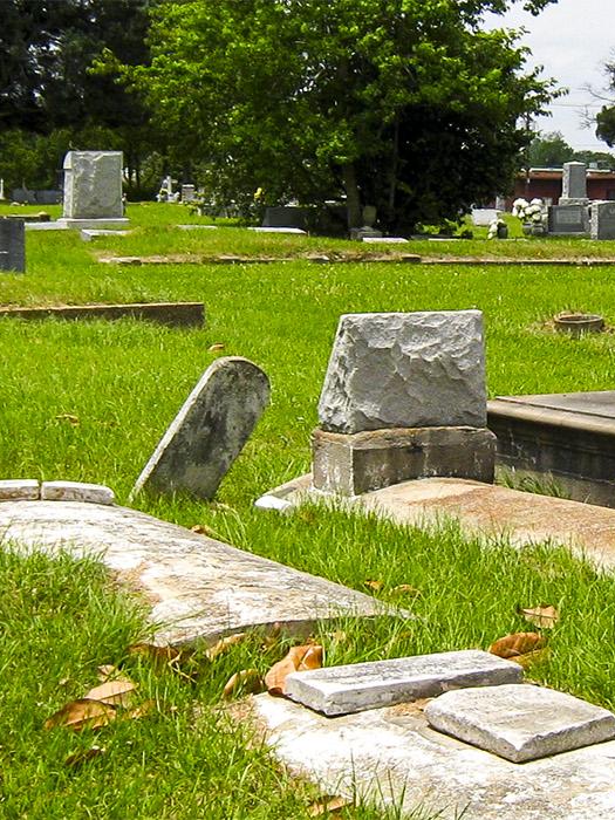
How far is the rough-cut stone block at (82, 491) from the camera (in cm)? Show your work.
Opposite edges: (40, 489), (115, 495)
Physical size ≈ 28.0 cm
Size in pixels = √((115 − 40)² + (495 − 489)²) = 75 px
Focal length ≈ 1790 px
Depth = focal length × physical size / size in pixels = 1790 × 28.0 / 75 = 668.3 cm
